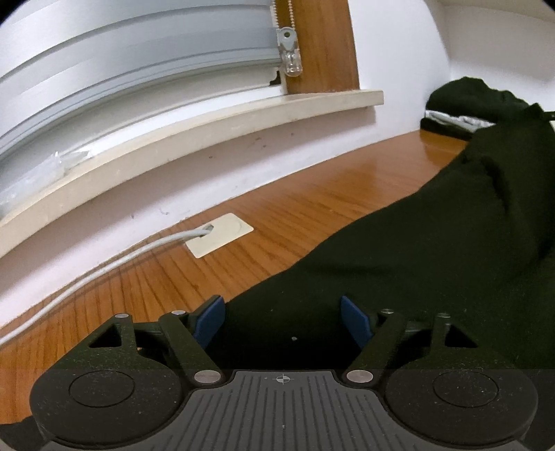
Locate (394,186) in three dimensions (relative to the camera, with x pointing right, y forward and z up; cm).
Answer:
(14.4, 31.7, 6.5)

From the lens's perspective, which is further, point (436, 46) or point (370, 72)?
point (436, 46)

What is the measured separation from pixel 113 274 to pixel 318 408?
26.4 centimetres

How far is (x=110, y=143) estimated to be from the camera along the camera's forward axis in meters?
0.275

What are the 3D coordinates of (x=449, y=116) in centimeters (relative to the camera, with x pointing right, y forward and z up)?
(42.3, 51.9, 30.5)

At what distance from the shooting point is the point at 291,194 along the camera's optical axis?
326mm

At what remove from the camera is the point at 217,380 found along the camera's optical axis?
5.7 centimetres

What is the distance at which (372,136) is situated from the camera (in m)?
0.474

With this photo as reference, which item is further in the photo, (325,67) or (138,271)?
(325,67)

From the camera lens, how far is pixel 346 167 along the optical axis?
1.270ft

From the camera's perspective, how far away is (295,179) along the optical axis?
1.205ft

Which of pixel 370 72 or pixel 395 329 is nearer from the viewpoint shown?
pixel 395 329

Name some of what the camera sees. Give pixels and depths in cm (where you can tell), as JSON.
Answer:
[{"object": "orange-brown wooden table", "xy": [295, 215], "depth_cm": 28.4}, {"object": "beige rectangular cable plate", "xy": [220, 234]}]

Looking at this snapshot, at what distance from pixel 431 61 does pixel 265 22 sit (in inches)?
20.78

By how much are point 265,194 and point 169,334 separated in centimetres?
27.4

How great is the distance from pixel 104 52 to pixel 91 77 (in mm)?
38

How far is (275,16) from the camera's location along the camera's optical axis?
0.320m

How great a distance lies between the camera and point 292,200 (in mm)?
313
